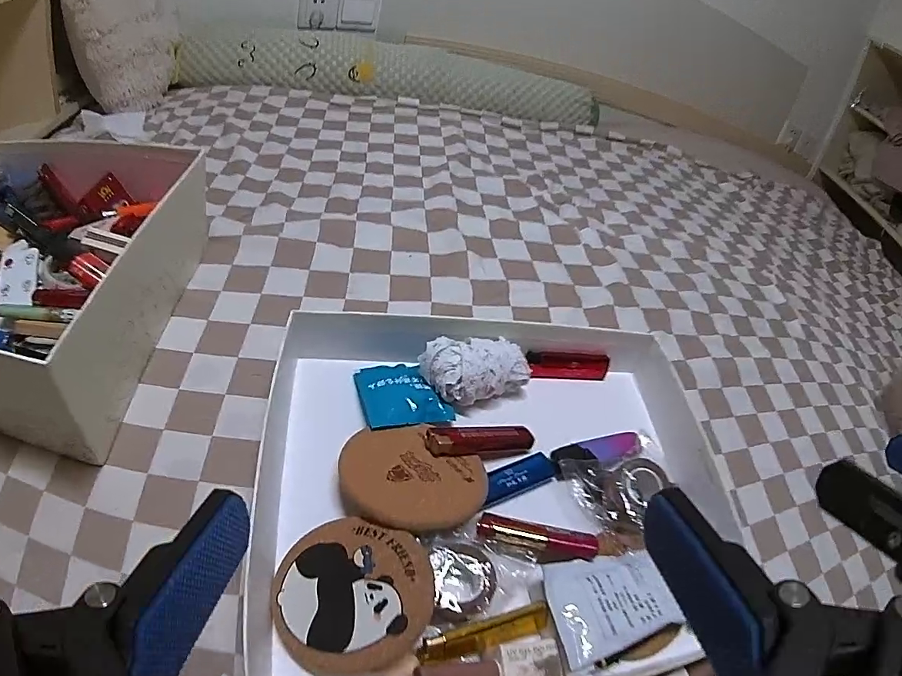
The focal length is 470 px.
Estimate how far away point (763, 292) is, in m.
0.589
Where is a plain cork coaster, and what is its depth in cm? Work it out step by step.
Position in the image: (413, 482)
Edges: (337, 483), (487, 479)
Apparent span = sqrt((487 - 337)^2 + (483 - 479)^2) = 150 px
Real span: about 9.6 cm
Distance from the camera = focal length * real span / apparent span = 470 * 9.6 / 150 = 30.1 cm
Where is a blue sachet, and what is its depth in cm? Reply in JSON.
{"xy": [399, 395], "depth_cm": 34.6}
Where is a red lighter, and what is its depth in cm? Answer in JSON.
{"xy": [568, 364], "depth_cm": 40.1}
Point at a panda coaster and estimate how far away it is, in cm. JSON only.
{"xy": [353, 597], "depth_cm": 23.1}
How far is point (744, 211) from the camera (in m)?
0.787
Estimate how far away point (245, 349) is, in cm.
36.8
